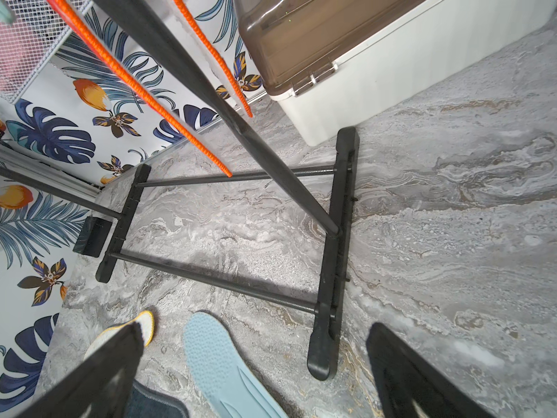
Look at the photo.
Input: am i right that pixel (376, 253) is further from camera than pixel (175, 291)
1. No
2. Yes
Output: 1
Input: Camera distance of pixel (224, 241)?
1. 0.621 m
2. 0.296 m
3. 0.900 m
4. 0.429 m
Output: 4
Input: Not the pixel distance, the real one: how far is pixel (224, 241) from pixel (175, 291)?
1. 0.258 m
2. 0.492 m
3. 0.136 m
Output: 3
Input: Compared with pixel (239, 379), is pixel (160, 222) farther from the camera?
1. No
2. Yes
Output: 2
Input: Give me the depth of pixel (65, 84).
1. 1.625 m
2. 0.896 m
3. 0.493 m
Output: 3
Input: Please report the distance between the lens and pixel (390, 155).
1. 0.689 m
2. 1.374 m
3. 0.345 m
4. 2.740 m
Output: 3
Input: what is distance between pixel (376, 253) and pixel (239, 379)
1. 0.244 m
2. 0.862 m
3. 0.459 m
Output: 1
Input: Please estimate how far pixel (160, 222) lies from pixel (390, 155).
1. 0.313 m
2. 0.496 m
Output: 2
